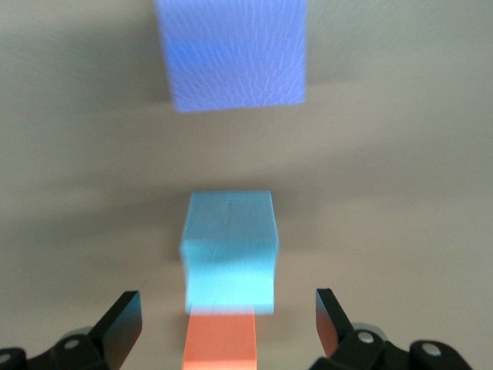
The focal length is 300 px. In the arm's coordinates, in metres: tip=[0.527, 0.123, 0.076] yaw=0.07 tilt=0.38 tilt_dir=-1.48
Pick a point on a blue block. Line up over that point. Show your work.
Blue block: pixel (229, 255)
Going straight down, the gripper lands at: (230, 267)
Error right in the image: about 0.001 m
Error up in the image: about 0.009 m
Image right, in the arm's axes = (cos(yaw), sin(yaw)) = (cos(0.07), sin(0.07)) = (0.998, 0.070)
Image up, in the arm's axes = (-sin(yaw), cos(yaw)) = (-0.070, 0.998)
Move = error right * image right + error up * image up = 0.001 * (0.998, 0.070) + 0.009 * (-0.070, 0.998) = (0.000, 0.009) m
Target = tip + move = (0.527, 0.123) + (0.000, 0.009) = (0.527, 0.132) m
Length of the move = sqrt(0.000^2 + 0.009^2) = 0.009 m
Lined up before moving (within 0.02 m)? 0.009 < 0.02, so yes
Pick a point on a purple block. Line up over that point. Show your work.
Purple block: pixel (232, 54)
Going straight down, the gripper lands at: (230, 267)
Error right in the image: about 0.005 m
Error up in the image: about 0.120 m
Image right, in the arm's axes = (cos(yaw), sin(yaw)) = (cos(0.07), sin(0.07)) = (0.998, 0.070)
Image up, in the arm's axes = (-sin(yaw), cos(yaw)) = (-0.070, 0.998)
Move = error right * image right + error up * image up = 0.005 * (0.998, 0.070) + 0.120 * (-0.070, 0.998) = (-0.003, 0.120) m
Target = tip + move = (0.527, 0.123) + (-0.003, 0.120) = (0.524, 0.243) m
Length of the move = sqrt((-0.003)^2 + 0.120^2) = 0.120 m
Lined up before moving (within 0.02 m)? 0.120 >= 0.02, so no
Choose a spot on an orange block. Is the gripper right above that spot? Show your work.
Orange block: pixel (222, 342)
Going straight down, the gripper lands at: (230, 267)
Error right in the image: about -0.012 m
Error up in the image: about -0.116 m
Image right, in the arm's axes = (cos(yaw), sin(yaw)) = (cos(0.07), sin(0.07)) = (0.998, 0.070)
Image up, in the arm's axes = (-sin(yaw), cos(yaw)) = (-0.070, 0.998)
Move = error right * image right + error up * image up = -0.012 * (0.998, 0.070) + (-0.116) * (-0.070, 0.998) = (-0.004, -0.117) m
Target = tip + move = (0.527, 0.123) + (-0.004, -0.117) = (0.523, 0.006) m
Length of the move = sqrt((-0.004)^2 + (-0.117)^2) = 0.117 m
Lined up (within 0.02 m)? 0.117 >= 0.02, so no
